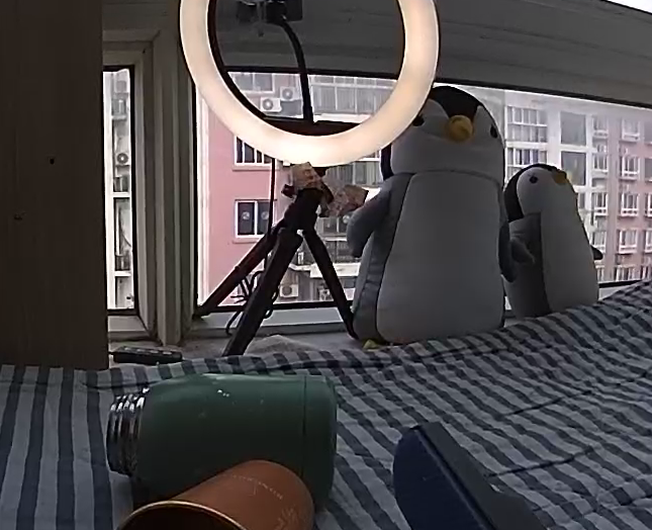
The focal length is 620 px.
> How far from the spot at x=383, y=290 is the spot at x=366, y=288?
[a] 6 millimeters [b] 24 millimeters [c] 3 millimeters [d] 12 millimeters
b
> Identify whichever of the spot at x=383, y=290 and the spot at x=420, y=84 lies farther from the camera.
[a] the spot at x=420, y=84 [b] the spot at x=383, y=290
b
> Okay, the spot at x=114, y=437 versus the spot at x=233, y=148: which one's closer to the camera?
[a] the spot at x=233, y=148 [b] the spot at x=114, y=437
b
